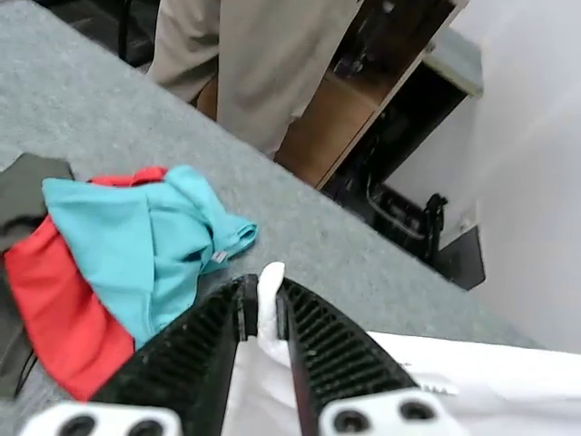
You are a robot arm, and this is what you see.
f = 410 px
I'd like to know the distance between pixel column 123, row 145 and pixel column 565, row 113. In cm, please. -> around 102.2 centimeters
What's the z-distance of pixel column 565, row 113 from the camera (cm)? -> around 99.7 centimeters
Which of these two is further from the camera: pixel column 488, row 56, pixel column 184, row 262? -> pixel column 488, row 56
Which is farther out, pixel column 47, row 361 or pixel column 512, row 90? -> pixel column 512, row 90
How much distance separates the camera from pixel column 123, row 145 (cm)? -> around 50.1 centimeters
Roughly how far is pixel column 512, row 90 from pixel column 184, row 262 in the actual scene (cm)? -> around 118.6 centimeters
From the viewpoint of this shot, is pixel column 126, row 394 under 20 centimeters away? -> yes
What is the distance between pixel column 47, row 361 and pixel column 126, row 394, measured point to point (cm)? -> around 29.7 centimeters
